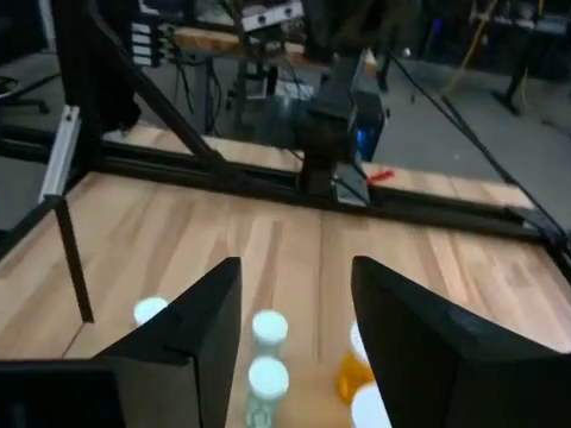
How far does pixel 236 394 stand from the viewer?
0.30 meters

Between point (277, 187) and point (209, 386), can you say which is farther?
point (277, 187)

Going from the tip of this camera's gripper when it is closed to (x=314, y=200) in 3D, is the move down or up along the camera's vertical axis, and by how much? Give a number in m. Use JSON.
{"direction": "up", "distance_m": 0.039}

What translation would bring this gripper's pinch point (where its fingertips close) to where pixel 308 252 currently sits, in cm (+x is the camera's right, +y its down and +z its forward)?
(2.5, 3.3, 41.2)

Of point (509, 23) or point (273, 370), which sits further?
point (509, 23)

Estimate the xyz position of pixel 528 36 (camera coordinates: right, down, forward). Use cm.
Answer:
(233.9, -171.3, 379.9)

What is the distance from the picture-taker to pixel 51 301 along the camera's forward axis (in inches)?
15.57

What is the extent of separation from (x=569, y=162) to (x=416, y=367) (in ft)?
12.01

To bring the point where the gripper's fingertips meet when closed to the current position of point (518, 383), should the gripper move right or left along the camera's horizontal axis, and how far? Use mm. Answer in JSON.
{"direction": "right", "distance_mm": 23}

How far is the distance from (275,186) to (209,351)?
0.54 metres

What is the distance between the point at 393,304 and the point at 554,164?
349.7 cm

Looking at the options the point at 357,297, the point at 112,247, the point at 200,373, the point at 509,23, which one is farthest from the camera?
the point at 509,23

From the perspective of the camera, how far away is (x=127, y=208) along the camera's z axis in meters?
0.54

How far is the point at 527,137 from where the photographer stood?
334.2 cm

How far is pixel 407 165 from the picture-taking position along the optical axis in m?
2.60

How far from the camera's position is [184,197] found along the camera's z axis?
22.96 inches

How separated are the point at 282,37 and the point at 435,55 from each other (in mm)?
4390

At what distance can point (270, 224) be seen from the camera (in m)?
0.56

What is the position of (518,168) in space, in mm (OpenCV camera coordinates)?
(1637, -324, 2793)

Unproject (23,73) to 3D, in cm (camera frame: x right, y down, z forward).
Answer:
(-210.4, -113.1, 298.1)

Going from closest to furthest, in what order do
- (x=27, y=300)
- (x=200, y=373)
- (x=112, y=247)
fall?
(x=200, y=373), (x=27, y=300), (x=112, y=247)

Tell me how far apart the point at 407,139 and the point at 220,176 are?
2.61 m

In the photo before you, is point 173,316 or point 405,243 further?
point 405,243

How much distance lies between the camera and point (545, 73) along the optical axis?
155.19 inches

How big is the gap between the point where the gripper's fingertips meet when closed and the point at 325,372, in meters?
0.25

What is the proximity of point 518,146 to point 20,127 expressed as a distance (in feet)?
11.18

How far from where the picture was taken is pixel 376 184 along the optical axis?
65.0cm
